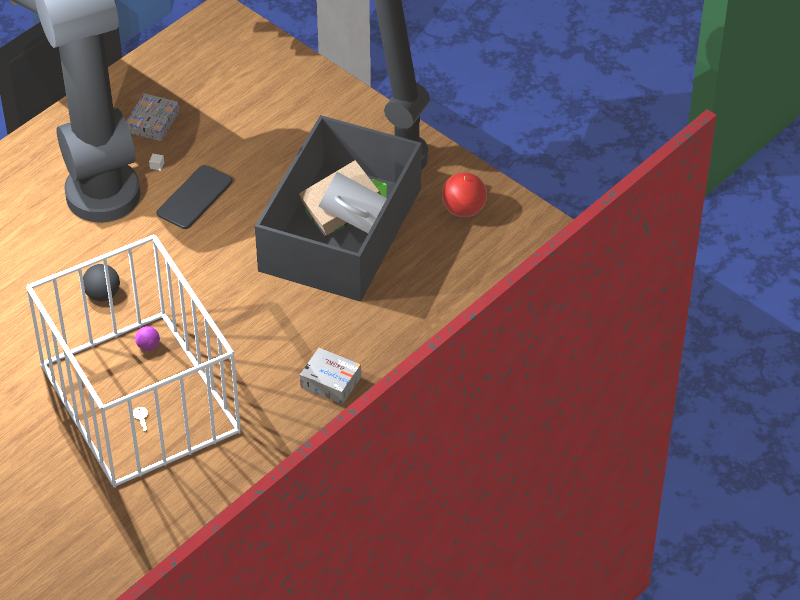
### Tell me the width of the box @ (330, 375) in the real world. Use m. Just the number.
0.09

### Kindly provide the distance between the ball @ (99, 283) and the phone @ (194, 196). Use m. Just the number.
0.30

